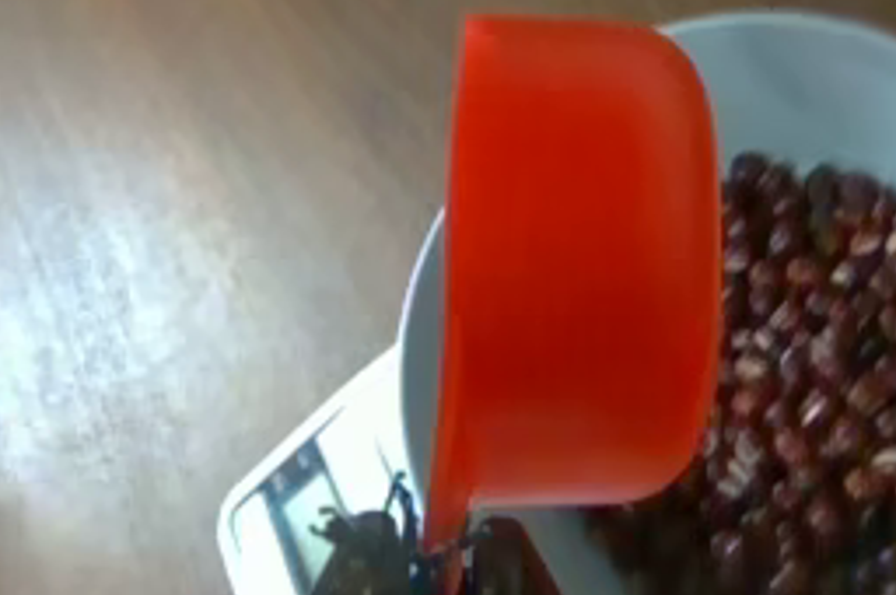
Input: open gripper how much for the scoop near (586,197) in cm? Round it. Spell it out.
Output: Three centimetres
Input: What is the true length of the scoop near (586,197), not its size in pixels in cm? Round it. Spell it out.
Output: Five centimetres
Input: Depth to the white bowl near (827,92), please. Use cm. Round it. Spell it out.
Output: Twenty-one centimetres
